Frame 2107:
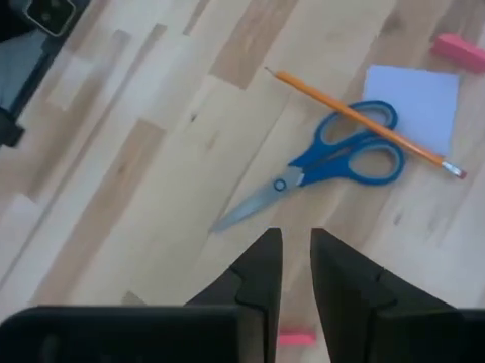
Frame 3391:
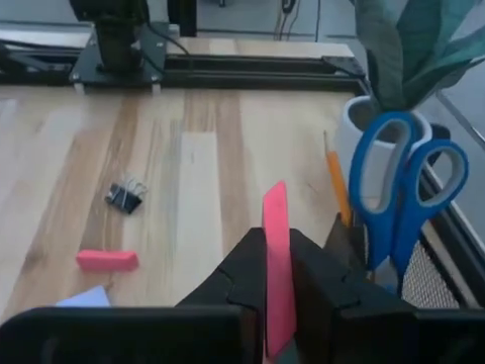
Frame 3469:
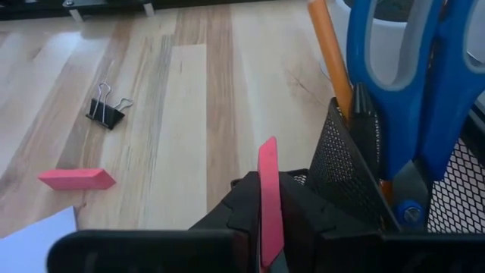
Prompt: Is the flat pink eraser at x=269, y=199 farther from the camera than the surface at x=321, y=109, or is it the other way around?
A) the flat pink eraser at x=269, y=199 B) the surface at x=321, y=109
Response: B

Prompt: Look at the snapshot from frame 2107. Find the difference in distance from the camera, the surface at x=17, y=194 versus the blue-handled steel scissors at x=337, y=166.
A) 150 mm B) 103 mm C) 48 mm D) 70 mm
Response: B

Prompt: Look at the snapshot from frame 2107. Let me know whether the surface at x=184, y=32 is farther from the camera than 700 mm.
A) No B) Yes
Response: A

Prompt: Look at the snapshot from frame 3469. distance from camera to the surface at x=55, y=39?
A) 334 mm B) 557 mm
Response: A

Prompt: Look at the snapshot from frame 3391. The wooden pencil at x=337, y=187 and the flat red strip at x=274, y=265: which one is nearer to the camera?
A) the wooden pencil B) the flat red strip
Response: B

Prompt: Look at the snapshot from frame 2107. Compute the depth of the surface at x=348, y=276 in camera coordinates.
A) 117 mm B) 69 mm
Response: B

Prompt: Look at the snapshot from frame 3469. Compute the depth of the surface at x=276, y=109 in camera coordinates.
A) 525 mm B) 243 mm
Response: B

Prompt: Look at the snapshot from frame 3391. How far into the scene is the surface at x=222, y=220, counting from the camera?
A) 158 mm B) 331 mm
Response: B

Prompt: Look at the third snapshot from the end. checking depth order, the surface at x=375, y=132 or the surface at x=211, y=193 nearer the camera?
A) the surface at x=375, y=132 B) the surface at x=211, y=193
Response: A

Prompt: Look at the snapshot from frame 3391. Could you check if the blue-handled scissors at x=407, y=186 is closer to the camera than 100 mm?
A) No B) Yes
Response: A

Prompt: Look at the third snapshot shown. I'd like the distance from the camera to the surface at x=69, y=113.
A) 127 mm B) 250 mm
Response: B

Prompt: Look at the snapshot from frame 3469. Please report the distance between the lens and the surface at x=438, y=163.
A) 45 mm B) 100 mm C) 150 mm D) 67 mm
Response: B

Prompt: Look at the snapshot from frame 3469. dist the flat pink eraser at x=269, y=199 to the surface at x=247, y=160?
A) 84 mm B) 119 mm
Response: B

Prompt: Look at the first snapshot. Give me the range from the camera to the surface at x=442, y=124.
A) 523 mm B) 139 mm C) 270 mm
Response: C

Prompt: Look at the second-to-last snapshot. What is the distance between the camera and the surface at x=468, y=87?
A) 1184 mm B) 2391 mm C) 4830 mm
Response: B

